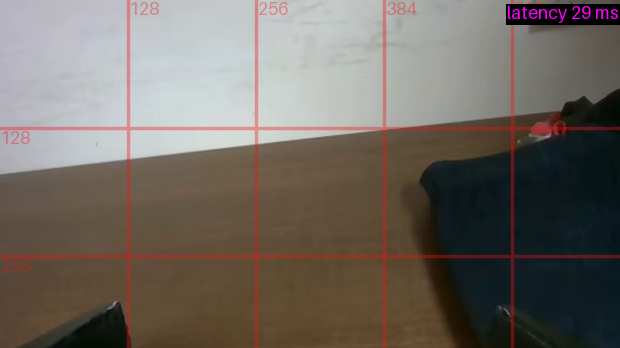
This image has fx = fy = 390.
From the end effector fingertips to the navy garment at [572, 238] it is 13.6 in.
